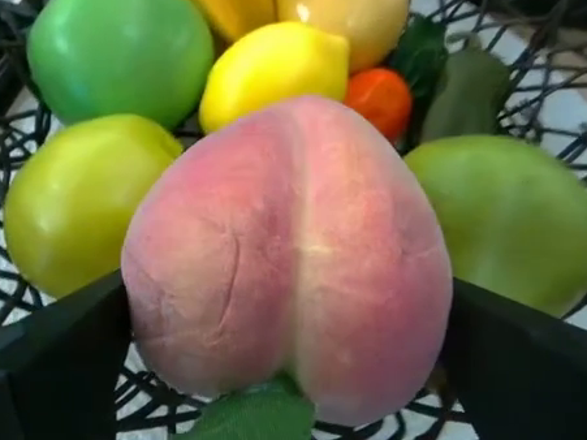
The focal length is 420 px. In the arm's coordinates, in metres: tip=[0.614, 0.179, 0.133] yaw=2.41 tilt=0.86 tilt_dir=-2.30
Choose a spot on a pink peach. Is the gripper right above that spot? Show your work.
Pink peach: pixel (297, 255)
Where the gripper would land: (280, 287)
Gap right in the picture ~ 0.000 m
Gap up in the picture ~ -0.005 m, after correcting for the viewing angle (in raw pixels, the point is above the landing spot)
Picture right, in the arm's axes = (cos(yaw), sin(yaw)) = (cos(2.41), sin(2.41)) = (-0.744, 0.668)
Picture up, in the arm's axes = (-sin(yaw), cos(yaw)) = (-0.668, -0.744)
Move = gap right * picture right + gap up * picture up = 0.000 * (-0.744, 0.668) + (-0.005) * (-0.668, -0.744) = (0.003, 0.004) m
Target = tip + move = (0.614, 0.179) + (0.003, 0.004) = (0.617, 0.183) m
Length of the move = sqrt(0.003**2 + 0.004**2) = 0.005 m
Lined up (within 0.02 m)? 0.005 < 0.02, so yes
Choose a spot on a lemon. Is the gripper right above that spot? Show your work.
Lemon: pixel (271, 69)
Where the gripper would land: (280, 287)
Gap right in the picture ~ 0.001 m
Gap up in the picture ~ 0.089 m
Picture right, in the arm's axes = (cos(yaw), sin(yaw)) = (cos(2.41), sin(2.41)) = (-0.744, 0.668)
Picture up, in the arm's axes = (-sin(yaw), cos(yaw)) = (-0.668, -0.744)
Move = gap right * picture right + gap up * picture up = 0.001 * (-0.744, 0.668) + 0.089 * (-0.668, -0.744) = (-0.060, -0.066) m
Target = tip + move = (0.614, 0.179) + (-0.060, -0.066) = (0.554, 0.113) m
Length of the move = sqrt((-0.060)**2 + (-0.066)**2) = 0.089 m
Lined up (within 0.02 m)? 0.089 >= 0.02, so no
